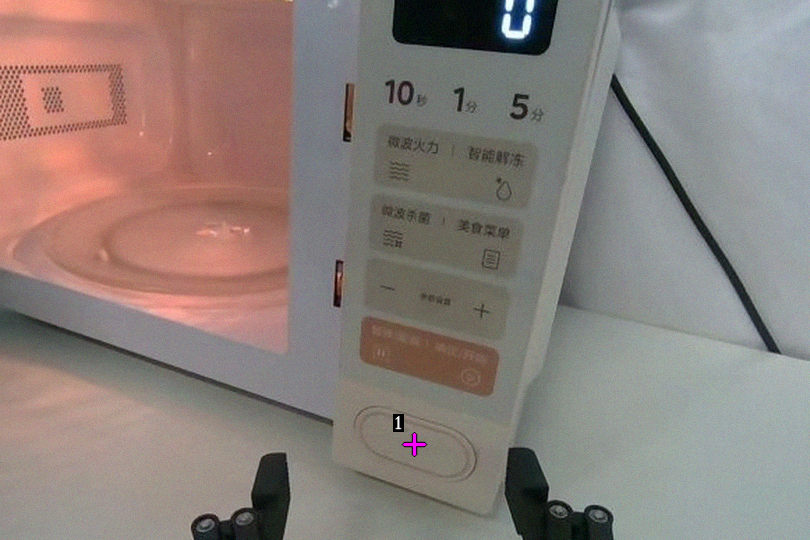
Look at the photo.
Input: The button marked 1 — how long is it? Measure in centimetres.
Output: Judging from the image, the button marked 1 is about 5.8 cm long.
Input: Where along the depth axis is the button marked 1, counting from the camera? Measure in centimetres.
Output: The camera sees the button marked 1 at a depth of 25.2 cm.
